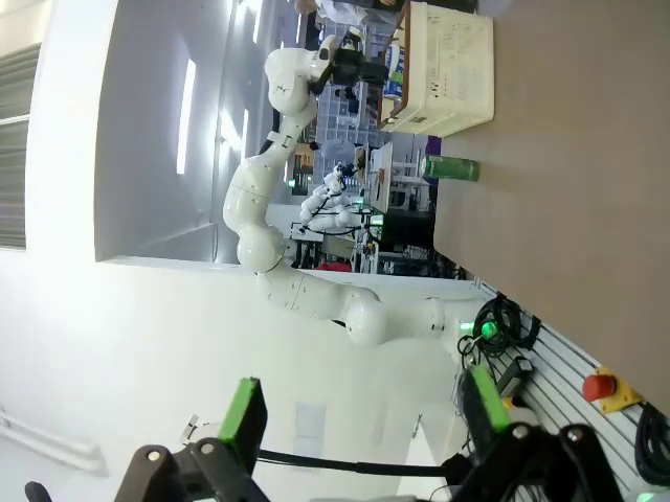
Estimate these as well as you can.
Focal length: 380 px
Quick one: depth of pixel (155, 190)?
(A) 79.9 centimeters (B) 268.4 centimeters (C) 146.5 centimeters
B
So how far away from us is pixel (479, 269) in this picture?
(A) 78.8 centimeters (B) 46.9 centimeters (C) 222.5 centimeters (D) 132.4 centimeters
A
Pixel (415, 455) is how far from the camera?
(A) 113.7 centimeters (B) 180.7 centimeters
A
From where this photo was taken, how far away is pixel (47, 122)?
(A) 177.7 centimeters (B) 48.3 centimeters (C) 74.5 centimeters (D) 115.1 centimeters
A
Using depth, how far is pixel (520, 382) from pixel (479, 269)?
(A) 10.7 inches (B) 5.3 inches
A
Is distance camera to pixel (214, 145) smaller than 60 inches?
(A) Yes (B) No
B
